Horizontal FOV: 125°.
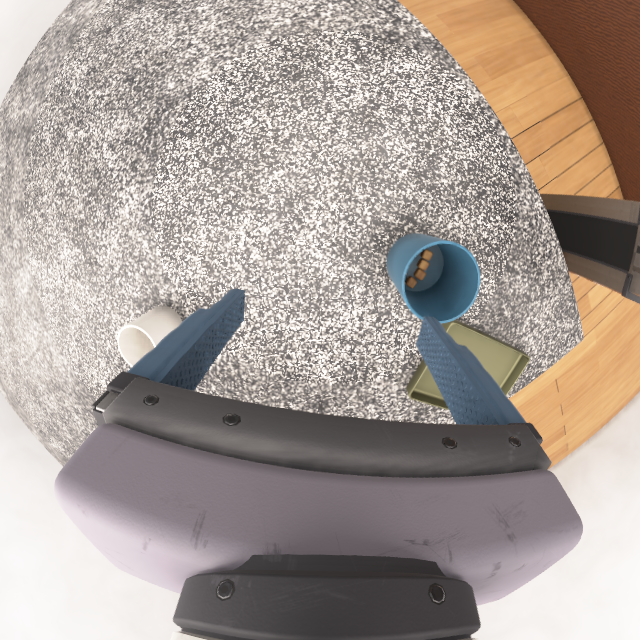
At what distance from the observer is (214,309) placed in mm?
161

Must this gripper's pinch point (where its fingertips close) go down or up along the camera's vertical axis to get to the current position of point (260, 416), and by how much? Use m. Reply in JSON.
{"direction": "down", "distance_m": 0.027}

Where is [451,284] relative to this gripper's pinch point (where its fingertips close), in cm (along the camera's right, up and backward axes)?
(15.4, 4.3, -13.3)

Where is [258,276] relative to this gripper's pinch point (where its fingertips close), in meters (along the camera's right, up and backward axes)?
(-0.095, 0.059, -0.192)

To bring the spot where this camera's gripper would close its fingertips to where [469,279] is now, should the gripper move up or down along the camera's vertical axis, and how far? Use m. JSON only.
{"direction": "up", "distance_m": 0.044}

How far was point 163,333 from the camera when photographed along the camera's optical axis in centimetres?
37.3

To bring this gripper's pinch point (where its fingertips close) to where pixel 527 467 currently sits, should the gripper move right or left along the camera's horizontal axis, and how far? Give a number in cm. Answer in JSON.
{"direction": "right", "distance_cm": 4.9}

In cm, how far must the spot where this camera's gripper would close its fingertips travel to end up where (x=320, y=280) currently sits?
19.8

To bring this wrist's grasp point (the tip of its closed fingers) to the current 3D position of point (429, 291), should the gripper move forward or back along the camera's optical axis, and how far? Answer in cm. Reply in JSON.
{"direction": "forward", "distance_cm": 16.7}

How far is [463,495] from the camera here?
0.053 m

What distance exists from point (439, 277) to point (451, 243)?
0.397ft

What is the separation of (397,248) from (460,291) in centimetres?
9.1

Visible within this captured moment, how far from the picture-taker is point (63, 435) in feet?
1.963

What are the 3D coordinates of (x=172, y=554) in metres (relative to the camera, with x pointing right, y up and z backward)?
(-0.026, -0.042, -0.036)

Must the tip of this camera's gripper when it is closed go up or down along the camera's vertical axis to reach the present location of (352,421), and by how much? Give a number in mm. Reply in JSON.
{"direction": "down", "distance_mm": 29}

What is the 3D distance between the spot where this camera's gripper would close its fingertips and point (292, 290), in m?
0.207

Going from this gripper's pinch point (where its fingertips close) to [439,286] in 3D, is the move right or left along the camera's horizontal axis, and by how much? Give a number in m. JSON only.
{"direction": "right", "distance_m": 0.149}

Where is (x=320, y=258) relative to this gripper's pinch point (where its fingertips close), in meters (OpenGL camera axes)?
(-0.009, 0.081, -0.179)

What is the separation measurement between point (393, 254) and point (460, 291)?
0.304 ft

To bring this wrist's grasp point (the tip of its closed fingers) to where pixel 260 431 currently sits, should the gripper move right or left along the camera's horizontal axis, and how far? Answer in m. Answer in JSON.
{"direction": "left", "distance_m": 0.024}
